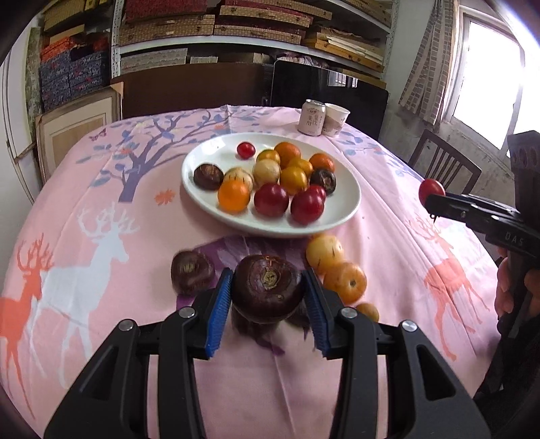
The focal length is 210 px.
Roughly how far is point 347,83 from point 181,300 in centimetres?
149.6

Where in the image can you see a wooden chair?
[442, 162]

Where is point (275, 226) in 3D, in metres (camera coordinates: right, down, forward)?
(0.009, 0.005, 0.240)

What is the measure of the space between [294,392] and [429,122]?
1.592 m

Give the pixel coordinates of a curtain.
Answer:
(429, 68)

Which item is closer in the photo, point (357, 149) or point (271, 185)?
point (271, 185)

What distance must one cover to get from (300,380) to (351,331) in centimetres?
10.5

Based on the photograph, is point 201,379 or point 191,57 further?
point 191,57

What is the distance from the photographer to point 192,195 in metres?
0.214

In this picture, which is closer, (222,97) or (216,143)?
(216,143)

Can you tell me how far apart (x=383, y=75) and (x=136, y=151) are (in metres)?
1.882

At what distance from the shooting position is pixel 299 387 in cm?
12.5

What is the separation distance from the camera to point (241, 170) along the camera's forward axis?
0.254 m

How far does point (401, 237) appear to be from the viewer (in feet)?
0.868

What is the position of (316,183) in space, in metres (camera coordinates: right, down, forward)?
(0.070, -0.055, 0.287)

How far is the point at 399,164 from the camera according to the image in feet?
1.480

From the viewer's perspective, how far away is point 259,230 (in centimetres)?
19.5

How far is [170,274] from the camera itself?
18.4 centimetres

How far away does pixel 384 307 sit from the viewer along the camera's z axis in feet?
0.603
